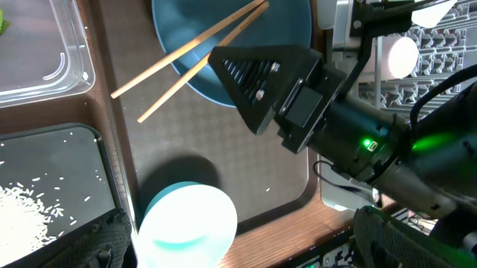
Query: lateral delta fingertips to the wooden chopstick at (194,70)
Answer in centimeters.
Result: left 4.7 cm
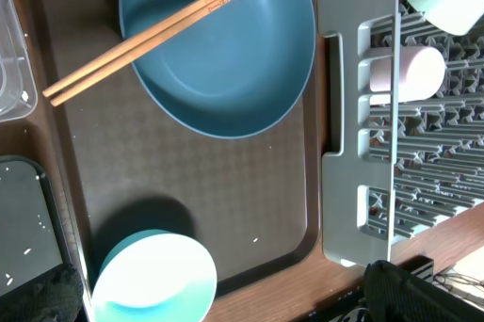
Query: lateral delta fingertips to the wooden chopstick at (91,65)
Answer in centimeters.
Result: left 9.4 cm
